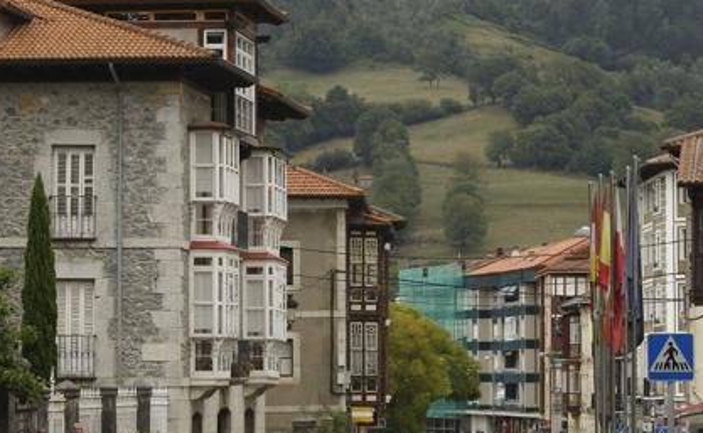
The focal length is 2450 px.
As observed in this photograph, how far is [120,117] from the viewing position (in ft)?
210

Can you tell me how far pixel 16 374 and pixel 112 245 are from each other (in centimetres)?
2010

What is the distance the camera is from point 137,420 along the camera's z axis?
2361 inches

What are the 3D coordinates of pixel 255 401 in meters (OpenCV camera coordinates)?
(-2.96, 5.71, 75.39)

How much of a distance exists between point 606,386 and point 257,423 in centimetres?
2564

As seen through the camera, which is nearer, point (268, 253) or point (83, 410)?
point (83, 410)

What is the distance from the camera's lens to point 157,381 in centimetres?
6431

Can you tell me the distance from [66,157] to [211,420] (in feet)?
30.4

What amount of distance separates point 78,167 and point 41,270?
7.87m

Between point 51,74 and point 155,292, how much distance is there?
6.31 meters

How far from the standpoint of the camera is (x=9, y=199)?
64.4 metres

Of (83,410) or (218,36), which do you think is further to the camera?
(218,36)

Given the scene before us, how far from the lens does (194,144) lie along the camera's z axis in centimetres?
6526

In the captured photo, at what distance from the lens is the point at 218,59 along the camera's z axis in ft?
208

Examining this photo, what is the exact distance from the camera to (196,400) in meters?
66.4

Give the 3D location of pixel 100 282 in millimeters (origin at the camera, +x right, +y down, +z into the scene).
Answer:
(-6610, 1731, 64466)

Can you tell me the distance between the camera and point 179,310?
212ft

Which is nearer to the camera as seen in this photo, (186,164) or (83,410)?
(83,410)

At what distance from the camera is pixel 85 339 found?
2528 inches

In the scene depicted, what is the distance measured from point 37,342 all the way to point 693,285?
2412cm

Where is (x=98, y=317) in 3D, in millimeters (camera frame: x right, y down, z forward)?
(-6655, 2662, 64462)
